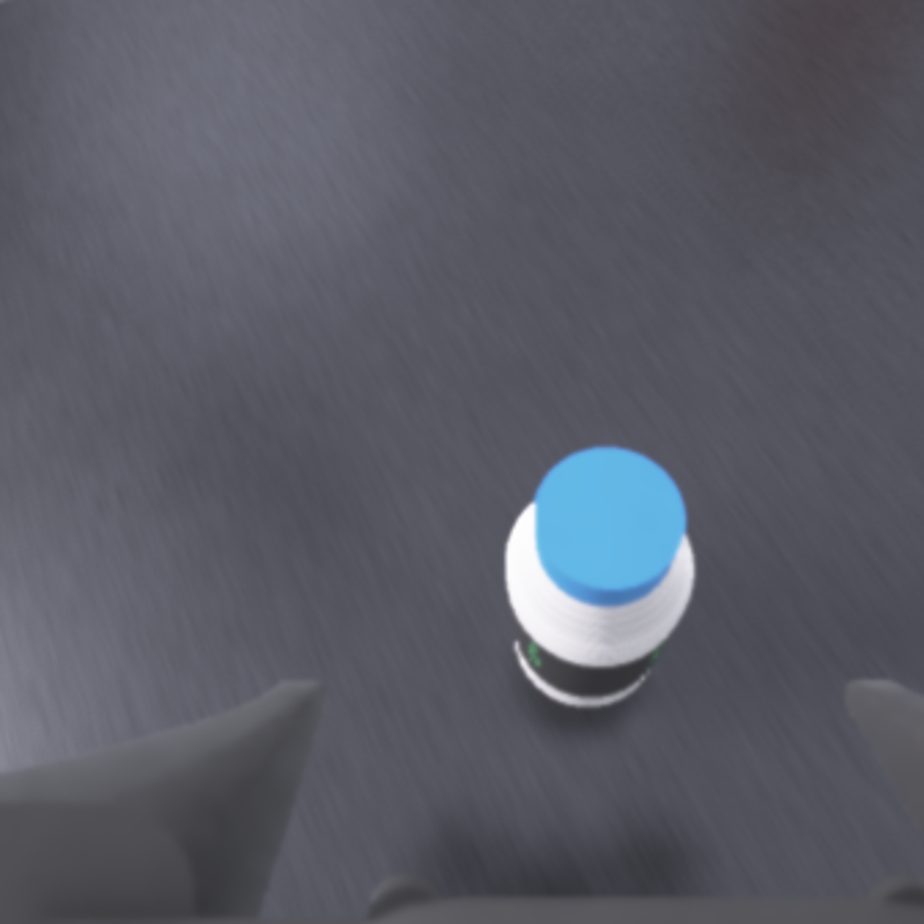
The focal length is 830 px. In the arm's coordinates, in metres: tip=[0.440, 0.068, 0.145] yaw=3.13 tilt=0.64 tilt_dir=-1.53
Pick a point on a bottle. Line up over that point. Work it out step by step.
Bottle: pixel (599, 574)
Spot straight below the gripper: (561, 780)
Offset right in the image ≈ 0.006 m
Offset up in the image ≈ 0.030 m
Image right, in the arm's axes = (cos(yaw), sin(yaw)) = (cos(3.13), sin(3.13)) = (-1.000, 0.012)
Image up, in the arm's axes = (-sin(yaw), cos(yaw)) = (-0.012, -1.000)
Move = offset right × image right + offset up × image up = 0.006 × (-1.000, 0.012) + 0.030 × (-0.012, -1.000) = (-0.006, -0.030) m
New position = tip + move = (0.440, 0.068) + (-0.006, -0.030) = (0.434, 0.038) m
Distance to move = √((-0.006)² + (-0.030)²) = 0.031 m
Already lined up (within 0.02 m)? 0.031 ≥ 0.02, so no
